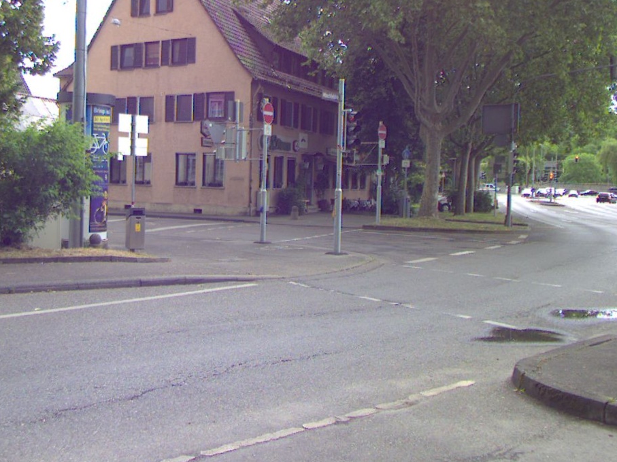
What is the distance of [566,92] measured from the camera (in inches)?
1708

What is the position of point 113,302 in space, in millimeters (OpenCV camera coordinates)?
(-2434, 877, 8180)

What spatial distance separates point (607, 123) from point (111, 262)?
52.9 m

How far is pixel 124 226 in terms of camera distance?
1370cm

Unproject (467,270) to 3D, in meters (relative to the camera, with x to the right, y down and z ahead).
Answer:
(2.89, 0.69, 13.51)

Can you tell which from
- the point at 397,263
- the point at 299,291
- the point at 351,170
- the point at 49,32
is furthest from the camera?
the point at 351,170

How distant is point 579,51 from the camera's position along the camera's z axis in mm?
35237

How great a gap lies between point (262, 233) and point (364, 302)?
493 inches

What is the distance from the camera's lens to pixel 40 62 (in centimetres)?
1079

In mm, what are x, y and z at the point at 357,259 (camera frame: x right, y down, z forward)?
(935, 546, 14240)

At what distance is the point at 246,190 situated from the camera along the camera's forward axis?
107 ft

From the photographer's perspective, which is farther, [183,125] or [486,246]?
[183,125]

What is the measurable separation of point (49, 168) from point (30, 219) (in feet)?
8.29

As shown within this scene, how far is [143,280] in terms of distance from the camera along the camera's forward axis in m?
9.81

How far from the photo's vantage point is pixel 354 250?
1646 centimetres

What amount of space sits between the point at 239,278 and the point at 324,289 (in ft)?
4.40

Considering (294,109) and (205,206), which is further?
(294,109)

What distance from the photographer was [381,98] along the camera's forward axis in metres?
37.0

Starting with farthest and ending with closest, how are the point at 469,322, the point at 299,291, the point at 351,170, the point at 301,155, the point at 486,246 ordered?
the point at 351,170 → the point at 301,155 → the point at 486,246 → the point at 299,291 → the point at 469,322

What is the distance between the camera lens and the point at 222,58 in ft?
106

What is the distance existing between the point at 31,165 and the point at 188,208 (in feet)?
72.3

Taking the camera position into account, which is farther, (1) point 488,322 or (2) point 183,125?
(2) point 183,125

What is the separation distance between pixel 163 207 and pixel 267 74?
27.4 ft
